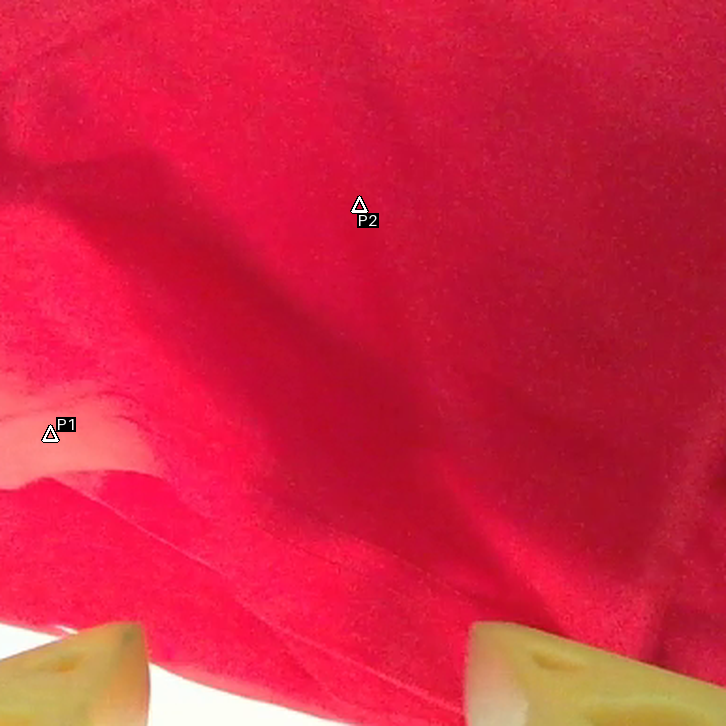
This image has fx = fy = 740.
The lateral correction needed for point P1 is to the left.
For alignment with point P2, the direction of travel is right.
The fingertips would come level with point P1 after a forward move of 8.4 centimeters.
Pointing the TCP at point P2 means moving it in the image up.
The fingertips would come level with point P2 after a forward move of 9.6 centimeters.
